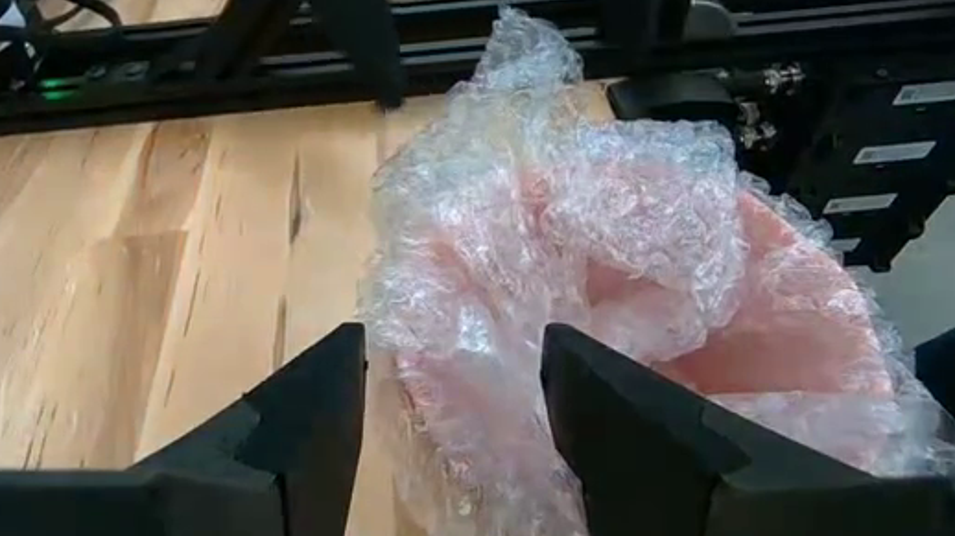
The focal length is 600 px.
Input: Robot self-check: advance 6 centimetres in gripper direction; still short of the crumpled wad at [620, 297]?
Output: no
Input: Tell me if the crumpled wad at [620, 297] is further right than the fingers.
Output: yes
